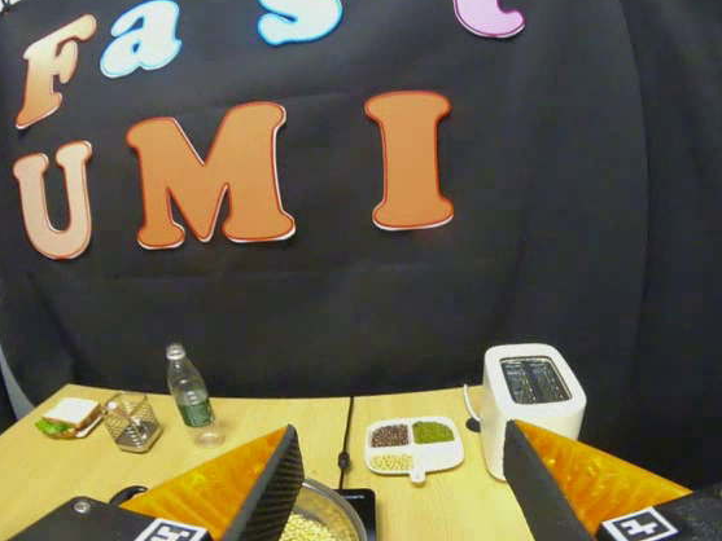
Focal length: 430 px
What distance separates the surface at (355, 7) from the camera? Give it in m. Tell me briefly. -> From the viewpoint of this photo, the surface at (355, 7) is 0.716 m away.
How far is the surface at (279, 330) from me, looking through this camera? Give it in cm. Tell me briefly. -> Looking through the camera, the surface at (279, 330) is about 86.9 cm away.
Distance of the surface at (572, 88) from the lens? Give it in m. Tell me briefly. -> The distance between the lens and the surface at (572, 88) is 0.727 m.
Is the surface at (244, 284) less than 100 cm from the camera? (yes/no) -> yes
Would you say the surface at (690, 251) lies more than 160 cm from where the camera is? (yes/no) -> no
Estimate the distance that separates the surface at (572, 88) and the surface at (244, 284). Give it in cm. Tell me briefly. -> Measured point to point, the surface at (572, 88) and the surface at (244, 284) are 84.5 cm apart.
